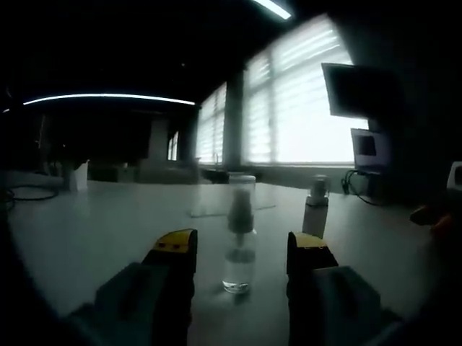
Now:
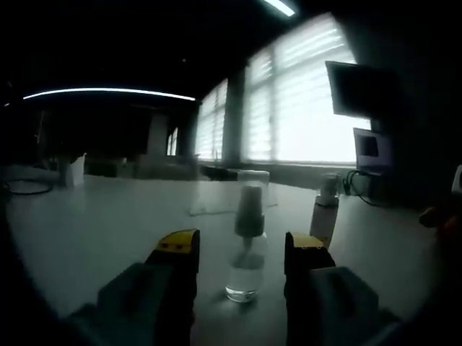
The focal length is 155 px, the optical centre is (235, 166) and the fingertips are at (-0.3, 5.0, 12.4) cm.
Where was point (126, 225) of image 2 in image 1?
[130, 227]
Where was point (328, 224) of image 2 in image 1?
[318, 223]
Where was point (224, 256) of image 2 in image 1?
[222, 254]
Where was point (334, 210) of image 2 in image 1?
[323, 210]
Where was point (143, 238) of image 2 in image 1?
[143, 239]
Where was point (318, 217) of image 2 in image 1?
[309, 217]
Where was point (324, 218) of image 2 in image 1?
[314, 218]
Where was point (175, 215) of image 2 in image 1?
[176, 217]
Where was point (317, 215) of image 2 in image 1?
[308, 215]
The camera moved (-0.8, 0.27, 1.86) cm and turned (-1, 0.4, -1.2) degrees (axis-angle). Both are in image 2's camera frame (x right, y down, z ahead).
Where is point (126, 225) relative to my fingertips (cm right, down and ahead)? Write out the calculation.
Match in image 1: (130, 227)
Lens distortion: too large to triangulate
Estimated depth ≈ 22.6 cm
Right of the camera ≈ -20.9 cm
Down from the camera ≈ 11.5 cm
Offset = (right, down, depth) − fingertips = (-20.9, 11.5, 22.6) − (-0.3, 5.0, 12.4) = (-20.6, 6.5, 10.2) cm
Would closing now pinch that exact spot? no
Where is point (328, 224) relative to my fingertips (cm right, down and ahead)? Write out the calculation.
Match in image 1: (318, 223)
Lens distortion: too large to triangulate
Estimated depth ≈ 16.3 cm
Right of the camera ≈ 12.1 cm
Down from the camera ≈ 7.6 cm
Offset = (right, down, depth) − fingertips = (12.1, 7.6, 16.3) − (-0.3, 5.0, 12.4) = (12.4, 2.6, 3.9) cm
Would closing now pinch that exact spot? no
